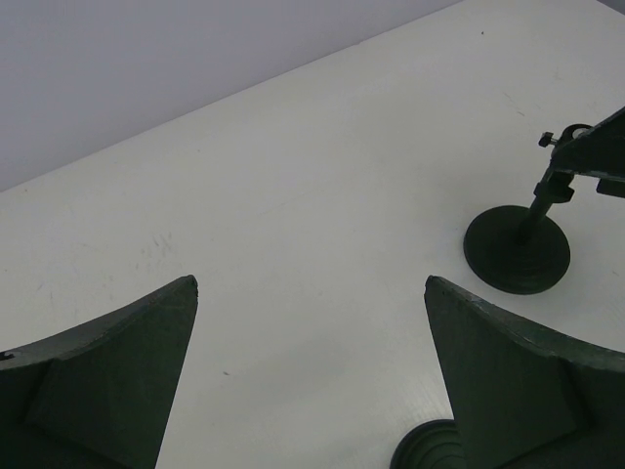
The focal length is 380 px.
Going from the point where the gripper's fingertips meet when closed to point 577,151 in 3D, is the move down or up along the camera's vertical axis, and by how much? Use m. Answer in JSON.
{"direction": "up", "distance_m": 0.081}

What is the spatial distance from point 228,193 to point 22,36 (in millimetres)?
302

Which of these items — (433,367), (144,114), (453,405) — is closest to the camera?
(453,405)

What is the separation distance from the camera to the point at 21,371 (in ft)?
0.199

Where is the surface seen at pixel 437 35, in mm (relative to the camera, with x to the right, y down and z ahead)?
(213, -354, 657)

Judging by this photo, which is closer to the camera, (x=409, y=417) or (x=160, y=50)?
(x=409, y=417)

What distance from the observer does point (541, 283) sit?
0.409m

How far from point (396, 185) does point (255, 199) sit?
0.191 m

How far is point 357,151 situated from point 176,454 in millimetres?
426

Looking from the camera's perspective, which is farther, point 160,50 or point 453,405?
point 160,50

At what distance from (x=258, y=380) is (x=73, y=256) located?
1.031 feet

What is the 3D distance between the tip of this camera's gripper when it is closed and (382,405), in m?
0.278

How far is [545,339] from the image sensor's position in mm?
84

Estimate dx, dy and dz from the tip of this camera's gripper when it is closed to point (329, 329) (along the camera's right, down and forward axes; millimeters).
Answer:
(18, 80, 271)

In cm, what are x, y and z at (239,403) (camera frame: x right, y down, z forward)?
(-7.7, 16.7, 39.2)

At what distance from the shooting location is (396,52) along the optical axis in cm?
64.7

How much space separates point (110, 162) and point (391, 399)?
52.9cm

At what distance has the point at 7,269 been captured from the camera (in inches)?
20.25

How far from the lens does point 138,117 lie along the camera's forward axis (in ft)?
1.966

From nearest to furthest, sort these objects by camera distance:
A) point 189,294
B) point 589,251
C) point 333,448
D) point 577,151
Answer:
1. point 189,294
2. point 577,151
3. point 333,448
4. point 589,251

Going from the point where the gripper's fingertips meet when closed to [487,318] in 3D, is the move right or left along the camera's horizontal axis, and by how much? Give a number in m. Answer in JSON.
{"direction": "right", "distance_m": 0.046}

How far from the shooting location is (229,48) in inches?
22.78

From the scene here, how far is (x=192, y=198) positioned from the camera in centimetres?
53.7

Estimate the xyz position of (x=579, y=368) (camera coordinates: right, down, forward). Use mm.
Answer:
(44, 21, 63)

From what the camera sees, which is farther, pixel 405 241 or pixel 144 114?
pixel 144 114

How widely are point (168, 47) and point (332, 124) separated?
0.845 feet

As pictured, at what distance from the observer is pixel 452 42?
2.110 ft
